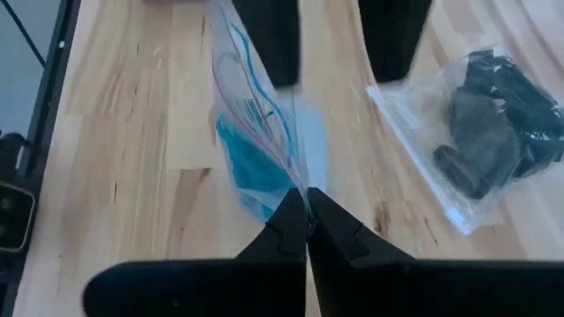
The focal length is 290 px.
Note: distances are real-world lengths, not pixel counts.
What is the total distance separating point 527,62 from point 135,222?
1.582 ft

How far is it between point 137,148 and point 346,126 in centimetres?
19.8

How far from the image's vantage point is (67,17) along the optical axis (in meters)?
0.30

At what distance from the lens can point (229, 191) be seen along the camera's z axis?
24.8cm

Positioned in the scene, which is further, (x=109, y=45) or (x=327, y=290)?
(x=109, y=45)

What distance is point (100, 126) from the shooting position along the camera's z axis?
25.7cm

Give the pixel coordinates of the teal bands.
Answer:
(251,167)

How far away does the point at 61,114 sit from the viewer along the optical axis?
0.26m

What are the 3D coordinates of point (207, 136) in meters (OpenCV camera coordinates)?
(-0.069, -0.019, 0.266)

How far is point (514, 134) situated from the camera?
0.26 meters

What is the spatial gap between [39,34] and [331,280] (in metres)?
0.37

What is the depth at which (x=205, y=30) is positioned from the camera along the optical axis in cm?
31.8

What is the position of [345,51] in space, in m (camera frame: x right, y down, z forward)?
(0.074, -0.123, 0.331)

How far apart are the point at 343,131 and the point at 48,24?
325mm

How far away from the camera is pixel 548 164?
26.5 centimetres

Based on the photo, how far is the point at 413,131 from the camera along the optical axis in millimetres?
294

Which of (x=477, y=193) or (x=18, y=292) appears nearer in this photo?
(x=18, y=292)

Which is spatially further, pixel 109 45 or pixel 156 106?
pixel 109 45
